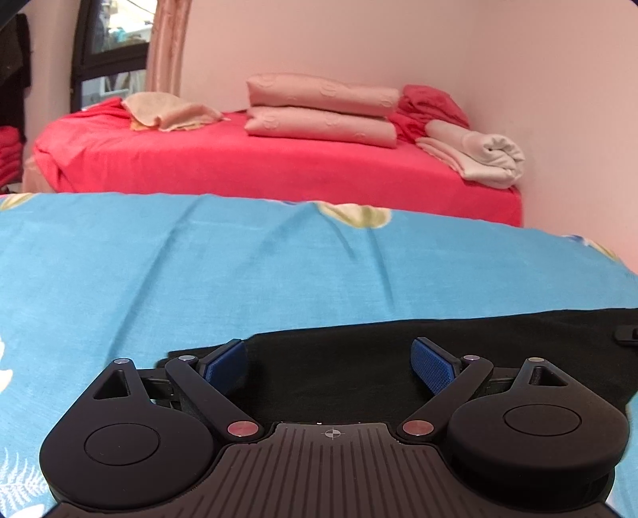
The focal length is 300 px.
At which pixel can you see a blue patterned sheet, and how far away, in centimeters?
[239, 271], 26.5 centimeters

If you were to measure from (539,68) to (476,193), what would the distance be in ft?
2.156

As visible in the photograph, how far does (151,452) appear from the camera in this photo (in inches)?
1.85

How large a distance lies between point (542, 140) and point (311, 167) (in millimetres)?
840

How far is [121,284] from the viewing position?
22.4 centimetres

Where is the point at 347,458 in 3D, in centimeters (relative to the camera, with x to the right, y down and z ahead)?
(0.4, 3.9, 5.3)

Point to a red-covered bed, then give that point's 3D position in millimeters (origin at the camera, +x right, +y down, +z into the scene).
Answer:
(259, 163), at (-185, -282, 735)

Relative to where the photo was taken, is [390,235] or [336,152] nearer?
[390,235]

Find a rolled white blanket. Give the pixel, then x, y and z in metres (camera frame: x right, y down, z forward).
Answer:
(478,155), at (0.469, -0.363, 0.808)

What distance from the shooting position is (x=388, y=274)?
0.942 ft

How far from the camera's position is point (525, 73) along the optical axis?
2.690ft

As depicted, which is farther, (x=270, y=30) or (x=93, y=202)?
(x=270, y=30)

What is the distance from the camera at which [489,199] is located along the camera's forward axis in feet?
2.803

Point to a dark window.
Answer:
[107, 40]

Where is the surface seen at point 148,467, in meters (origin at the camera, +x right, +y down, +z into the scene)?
(-0.037, 0.040, 0.042)

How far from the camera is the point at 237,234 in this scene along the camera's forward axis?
309 millimetres

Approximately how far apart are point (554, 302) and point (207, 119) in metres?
1.163

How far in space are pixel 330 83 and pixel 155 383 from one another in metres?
0.938

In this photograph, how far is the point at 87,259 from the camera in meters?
0.237

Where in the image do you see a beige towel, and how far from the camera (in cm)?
[168, 111], 83.4 cm

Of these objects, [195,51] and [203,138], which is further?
[195,51]

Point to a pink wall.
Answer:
[558,100]

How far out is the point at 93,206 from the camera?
30.9cm
